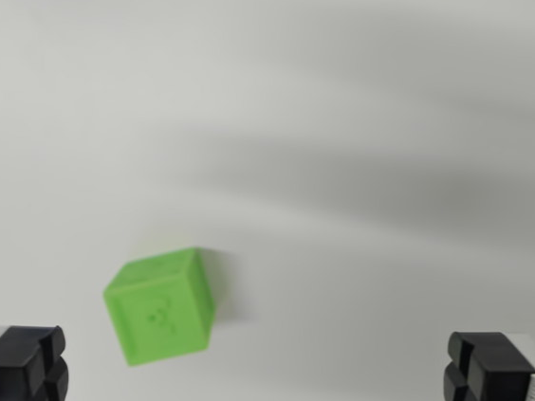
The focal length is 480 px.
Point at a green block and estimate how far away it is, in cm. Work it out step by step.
Pixel: (158, 300)
Edges: (148, 257), (172, 356)
Span in the image = √((172 - 148)² + (356 - 257)²) = 102 px
Actual span ≈ 7.0 cm
Depth = focal length · actual span / span in the image = 480 · 7.0 / 102 = 32.9 cm
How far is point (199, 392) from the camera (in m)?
0.374
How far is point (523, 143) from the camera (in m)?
0.327
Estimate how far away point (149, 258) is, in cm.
34.3
